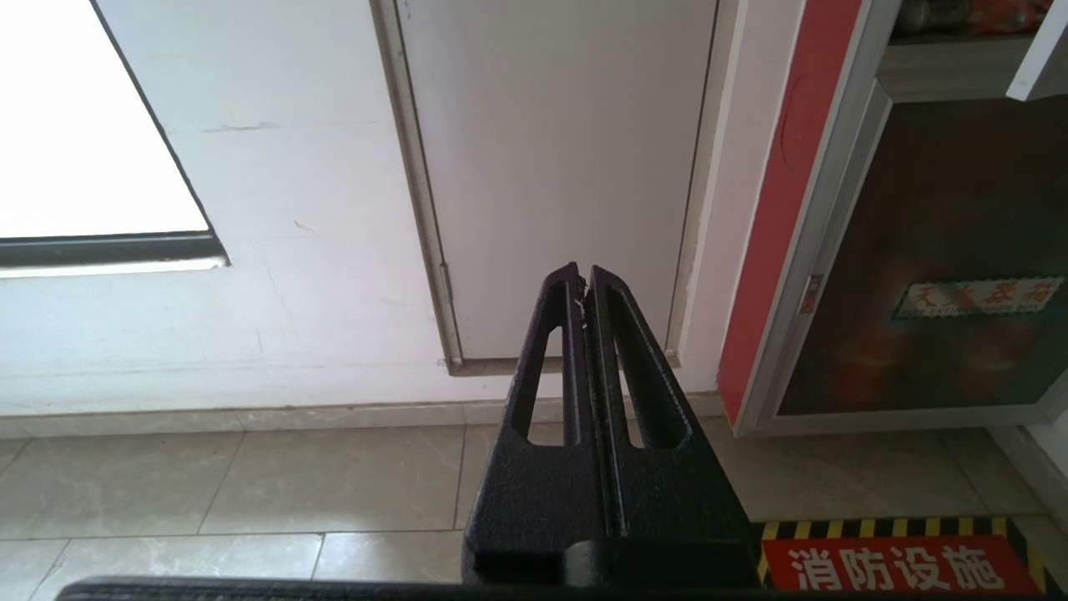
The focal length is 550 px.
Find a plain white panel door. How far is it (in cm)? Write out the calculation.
Location: (551, 168)
Edges: (429, 179), (690, 179)
Size in the image = 690 - 429 = 261 px
True size ≈ 50.0 cm
Depth = focal length × true size / size in the image = 550 × 50.0 / 261 = 105.4 cm
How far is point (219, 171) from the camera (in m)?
1.007
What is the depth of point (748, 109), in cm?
91.8
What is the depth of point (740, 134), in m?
0.947
